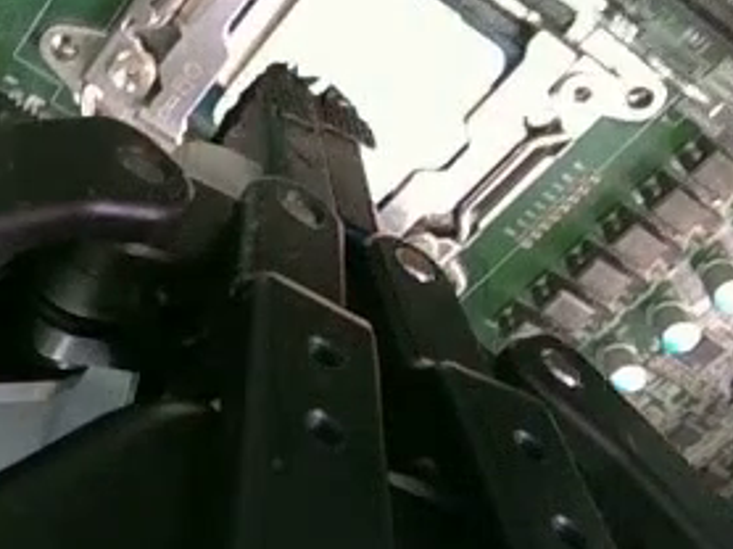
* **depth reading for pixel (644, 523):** 108 mm
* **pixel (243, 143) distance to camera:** 145 mm
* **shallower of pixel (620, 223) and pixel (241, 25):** pixel (241, 25)
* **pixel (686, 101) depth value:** 207 mm
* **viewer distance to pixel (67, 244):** 100 mm
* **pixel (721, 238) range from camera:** 227 mm
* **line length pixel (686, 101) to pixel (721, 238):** 35 mm
